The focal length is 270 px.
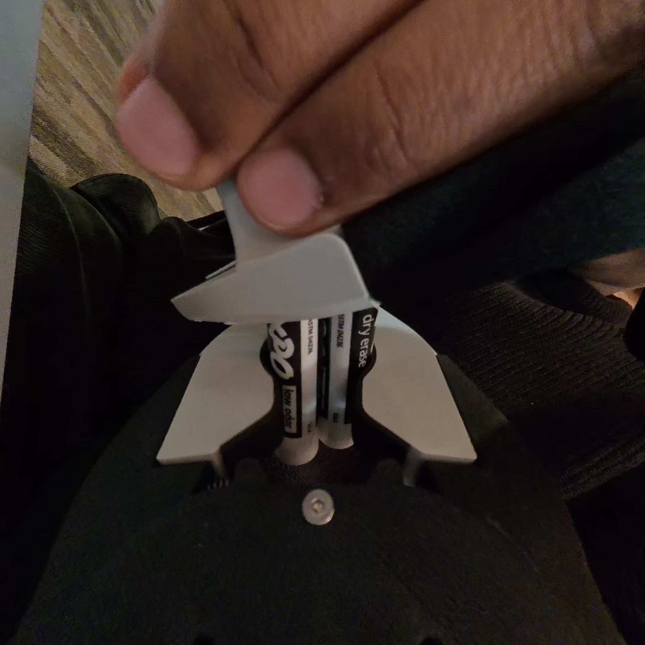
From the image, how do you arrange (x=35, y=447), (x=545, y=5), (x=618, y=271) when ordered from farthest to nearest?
(x=618, y=271), (x=35, y=447), (x=545, y=5)

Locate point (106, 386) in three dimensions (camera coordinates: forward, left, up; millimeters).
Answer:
(162, 129, -38)

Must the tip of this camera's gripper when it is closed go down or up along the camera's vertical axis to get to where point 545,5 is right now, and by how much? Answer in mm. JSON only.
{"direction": "up", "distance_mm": 25}

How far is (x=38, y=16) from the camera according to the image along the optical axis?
112 mm

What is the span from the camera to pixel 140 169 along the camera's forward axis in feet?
4.873

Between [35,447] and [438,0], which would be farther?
[35,447]

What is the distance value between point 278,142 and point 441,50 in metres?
0.024

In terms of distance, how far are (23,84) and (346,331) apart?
0.482 ft

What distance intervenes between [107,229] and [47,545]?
199mm

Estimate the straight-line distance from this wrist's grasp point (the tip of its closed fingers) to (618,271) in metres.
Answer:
0.236

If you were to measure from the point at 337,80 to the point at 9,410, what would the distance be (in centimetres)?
18.3

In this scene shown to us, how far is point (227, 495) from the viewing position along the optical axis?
0.170 feet

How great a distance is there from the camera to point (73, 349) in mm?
153

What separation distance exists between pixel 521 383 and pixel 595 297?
0.115 metres

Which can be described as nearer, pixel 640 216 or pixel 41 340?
pixel 640 216

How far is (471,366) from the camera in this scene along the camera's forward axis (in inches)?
7.65

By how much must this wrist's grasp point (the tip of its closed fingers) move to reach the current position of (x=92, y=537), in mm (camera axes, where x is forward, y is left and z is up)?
(-95, 40, -48)

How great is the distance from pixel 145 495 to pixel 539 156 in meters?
0.087

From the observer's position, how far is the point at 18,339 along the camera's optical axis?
0.132m

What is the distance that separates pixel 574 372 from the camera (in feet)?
0.593

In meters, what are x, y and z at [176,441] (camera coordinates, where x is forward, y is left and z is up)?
(0.065, 0.035, -0.029)

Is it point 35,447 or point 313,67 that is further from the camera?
point 35,447

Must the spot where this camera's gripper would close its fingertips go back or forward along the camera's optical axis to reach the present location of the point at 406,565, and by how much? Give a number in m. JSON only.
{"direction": "back", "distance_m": 0.102}

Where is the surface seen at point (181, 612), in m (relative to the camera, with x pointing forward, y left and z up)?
(0.039, 0.020, -0.041)

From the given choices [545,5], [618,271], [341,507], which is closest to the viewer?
[545,5]

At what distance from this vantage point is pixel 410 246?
43mm

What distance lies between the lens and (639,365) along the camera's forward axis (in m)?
0.192
